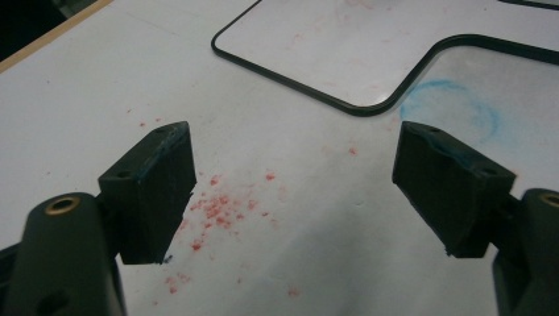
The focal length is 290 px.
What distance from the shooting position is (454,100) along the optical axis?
6.04 inches

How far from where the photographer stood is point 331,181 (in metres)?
0.14

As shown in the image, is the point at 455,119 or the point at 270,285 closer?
the point at 270,285

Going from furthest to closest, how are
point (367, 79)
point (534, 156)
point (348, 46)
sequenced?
point (348, 46)
point (367, 79)
point (534, 156)

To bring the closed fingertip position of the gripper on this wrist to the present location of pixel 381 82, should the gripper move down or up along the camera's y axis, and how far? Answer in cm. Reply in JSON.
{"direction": "up", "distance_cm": 4.0}

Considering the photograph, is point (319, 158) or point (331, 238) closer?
point (331, 238)

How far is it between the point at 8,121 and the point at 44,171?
9.5 centimetres

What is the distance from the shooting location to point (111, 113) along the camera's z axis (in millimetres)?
220

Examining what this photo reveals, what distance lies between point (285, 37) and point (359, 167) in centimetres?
12.4

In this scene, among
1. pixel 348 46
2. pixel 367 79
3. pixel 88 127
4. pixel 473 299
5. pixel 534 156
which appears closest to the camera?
pixel 473 299

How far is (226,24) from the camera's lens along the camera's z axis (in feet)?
0.83

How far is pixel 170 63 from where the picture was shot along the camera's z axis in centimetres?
23.9

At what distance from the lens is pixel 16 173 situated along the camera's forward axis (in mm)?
207

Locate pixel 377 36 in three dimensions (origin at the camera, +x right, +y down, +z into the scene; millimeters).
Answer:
(66, -82, 191)

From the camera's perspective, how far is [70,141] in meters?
0.21

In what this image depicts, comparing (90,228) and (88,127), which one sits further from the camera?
(88,127)

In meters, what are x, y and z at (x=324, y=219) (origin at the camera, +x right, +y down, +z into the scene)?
(0.021, 0.029, 0.134)

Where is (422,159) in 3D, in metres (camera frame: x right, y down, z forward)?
(0.046, 0.001, 0.091)

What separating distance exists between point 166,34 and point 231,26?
70 millimetres

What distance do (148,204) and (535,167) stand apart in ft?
0.51

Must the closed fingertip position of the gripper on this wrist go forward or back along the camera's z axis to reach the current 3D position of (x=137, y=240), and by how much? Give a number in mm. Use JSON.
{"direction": "back", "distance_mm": 31}

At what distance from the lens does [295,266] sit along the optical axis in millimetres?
126

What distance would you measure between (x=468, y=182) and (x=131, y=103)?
22.7cm

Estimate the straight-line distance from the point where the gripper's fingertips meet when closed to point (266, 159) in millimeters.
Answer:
55

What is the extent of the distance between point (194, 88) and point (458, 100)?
0.562 ft

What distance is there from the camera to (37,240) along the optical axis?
61 mm

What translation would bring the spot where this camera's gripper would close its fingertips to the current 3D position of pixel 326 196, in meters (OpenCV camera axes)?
(0.018, 0.024, 0.033)
